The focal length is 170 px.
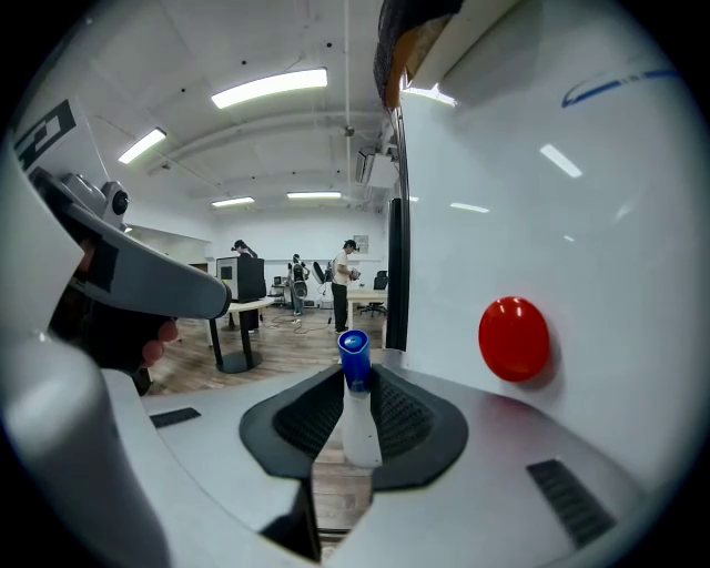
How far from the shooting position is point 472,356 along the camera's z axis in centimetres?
7.2

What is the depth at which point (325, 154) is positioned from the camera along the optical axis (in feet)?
8.831

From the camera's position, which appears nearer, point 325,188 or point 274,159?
point 274,159

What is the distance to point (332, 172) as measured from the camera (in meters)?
3.237

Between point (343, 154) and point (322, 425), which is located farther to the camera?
point (343, 154)

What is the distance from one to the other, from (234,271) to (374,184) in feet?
9.628

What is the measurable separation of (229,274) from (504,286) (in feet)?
6.647

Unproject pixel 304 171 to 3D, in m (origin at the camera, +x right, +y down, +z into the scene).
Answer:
(-1.152, -2.409, 3.148)

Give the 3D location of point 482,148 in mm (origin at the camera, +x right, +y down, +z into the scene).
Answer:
(60, -65, 57)

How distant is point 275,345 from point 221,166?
384.7 centimetres

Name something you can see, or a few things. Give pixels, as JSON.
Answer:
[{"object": "whiteboard", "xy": [577, 223]}, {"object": "marker", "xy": [357, 427]}]

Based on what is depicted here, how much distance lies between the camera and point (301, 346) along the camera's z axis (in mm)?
2283

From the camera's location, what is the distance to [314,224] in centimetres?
428.0

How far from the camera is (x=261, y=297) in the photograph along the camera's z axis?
185.3 centimetres

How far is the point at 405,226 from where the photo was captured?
6.81 inches

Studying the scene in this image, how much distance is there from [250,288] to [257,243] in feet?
10.634

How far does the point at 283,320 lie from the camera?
11.273 feet

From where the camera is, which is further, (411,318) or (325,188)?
(325,188)
